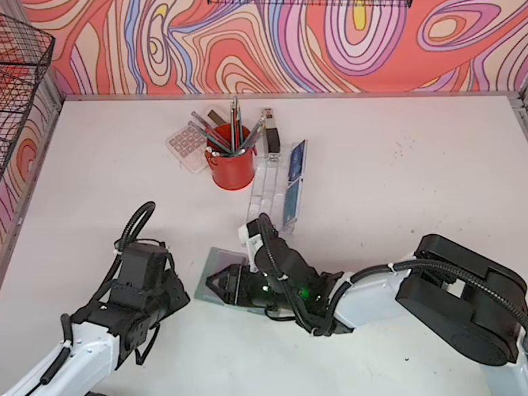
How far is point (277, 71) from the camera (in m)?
1.245
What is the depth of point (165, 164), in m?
1.114
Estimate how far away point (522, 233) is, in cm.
100.0
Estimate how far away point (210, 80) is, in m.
1.248
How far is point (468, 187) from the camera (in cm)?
106.6
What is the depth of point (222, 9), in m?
1.108
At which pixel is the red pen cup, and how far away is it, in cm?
(230, 156), 100.6 cm
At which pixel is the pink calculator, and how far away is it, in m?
(188, 144), 1.122 m
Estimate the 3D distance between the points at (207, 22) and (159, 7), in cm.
11.0
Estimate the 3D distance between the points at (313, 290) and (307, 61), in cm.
63.1
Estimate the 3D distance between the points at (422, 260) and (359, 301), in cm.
11.4
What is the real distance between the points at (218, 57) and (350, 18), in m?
0.325
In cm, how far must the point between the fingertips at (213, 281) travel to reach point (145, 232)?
18.3
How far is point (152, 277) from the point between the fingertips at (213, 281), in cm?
21.3
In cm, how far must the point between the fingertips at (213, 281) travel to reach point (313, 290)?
22.2
